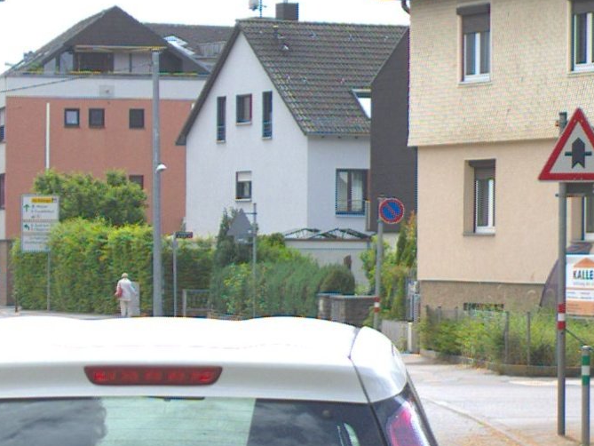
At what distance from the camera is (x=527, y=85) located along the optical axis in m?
55.1

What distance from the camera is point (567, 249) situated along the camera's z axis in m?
54.0

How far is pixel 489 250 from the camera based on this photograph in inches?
2226

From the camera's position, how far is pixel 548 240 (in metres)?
54.6

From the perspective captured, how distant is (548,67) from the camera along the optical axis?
178ft

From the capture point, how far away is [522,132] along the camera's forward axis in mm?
55063

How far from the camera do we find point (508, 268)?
183 feet

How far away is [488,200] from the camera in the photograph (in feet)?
186

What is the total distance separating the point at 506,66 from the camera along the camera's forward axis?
5588cm

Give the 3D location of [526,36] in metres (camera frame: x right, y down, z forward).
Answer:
(4.15, -3.33, 55.11)
